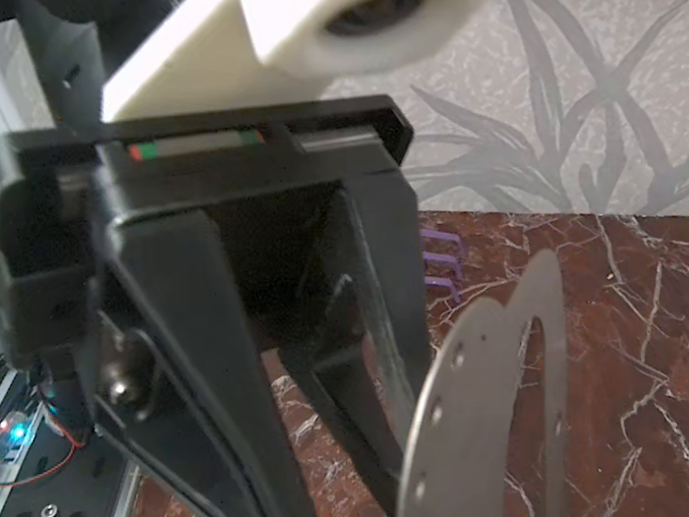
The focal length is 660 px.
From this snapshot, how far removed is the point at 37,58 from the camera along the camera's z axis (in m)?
0.198

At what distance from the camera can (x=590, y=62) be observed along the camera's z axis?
69.5cm

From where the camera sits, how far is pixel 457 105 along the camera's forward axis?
0.733 metres

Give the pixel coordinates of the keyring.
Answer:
(468, 420)

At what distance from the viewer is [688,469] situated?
507 millimetres

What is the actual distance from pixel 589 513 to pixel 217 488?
41.1cm

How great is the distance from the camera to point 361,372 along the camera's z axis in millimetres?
186

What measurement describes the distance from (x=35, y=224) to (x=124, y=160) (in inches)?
0.90

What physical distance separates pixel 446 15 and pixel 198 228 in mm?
65

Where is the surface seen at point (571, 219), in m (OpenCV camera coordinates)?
(0.258, -0.042, 0.728)

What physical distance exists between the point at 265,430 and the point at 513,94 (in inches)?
25.89

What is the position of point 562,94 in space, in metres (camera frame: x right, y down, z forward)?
(0.248, -0.173, 0.719)

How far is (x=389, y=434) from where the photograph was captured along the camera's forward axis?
0.552 feet

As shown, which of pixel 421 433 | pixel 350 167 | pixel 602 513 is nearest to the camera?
pixel 421 433

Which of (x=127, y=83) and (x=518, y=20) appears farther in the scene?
(x=518, y=20)

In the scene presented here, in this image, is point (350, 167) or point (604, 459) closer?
point (350, 167)

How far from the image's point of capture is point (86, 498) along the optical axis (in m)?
0.492

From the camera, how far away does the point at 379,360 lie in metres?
0.151
